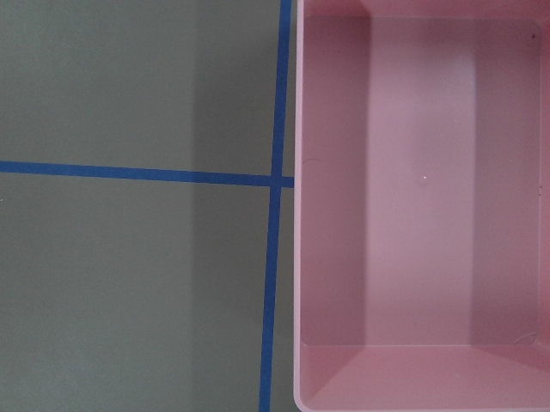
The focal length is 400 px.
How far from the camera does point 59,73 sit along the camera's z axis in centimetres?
35.7

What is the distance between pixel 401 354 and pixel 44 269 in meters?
0.325

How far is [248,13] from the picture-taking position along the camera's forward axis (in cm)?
36.0

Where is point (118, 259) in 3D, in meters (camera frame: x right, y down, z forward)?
(-0.141, 0.046, 0.358)

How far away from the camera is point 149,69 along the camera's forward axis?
1.175 ft

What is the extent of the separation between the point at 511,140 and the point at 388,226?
0.449ft

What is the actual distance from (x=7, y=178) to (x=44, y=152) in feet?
0.133

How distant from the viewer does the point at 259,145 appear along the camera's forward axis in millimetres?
360

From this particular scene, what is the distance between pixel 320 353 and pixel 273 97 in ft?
0.755

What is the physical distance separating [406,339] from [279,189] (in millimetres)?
179

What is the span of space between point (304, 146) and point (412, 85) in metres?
0.112

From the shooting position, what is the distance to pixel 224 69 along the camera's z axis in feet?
1.179

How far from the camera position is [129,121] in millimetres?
358

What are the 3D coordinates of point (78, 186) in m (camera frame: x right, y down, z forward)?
(-0.176, -0.019, 0.357)

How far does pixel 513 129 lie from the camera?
363 millimetres

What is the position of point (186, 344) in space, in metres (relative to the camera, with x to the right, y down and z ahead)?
(-0.079, 0.123, 0.359)

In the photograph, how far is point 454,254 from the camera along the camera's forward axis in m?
0.362

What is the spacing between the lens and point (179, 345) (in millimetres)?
359
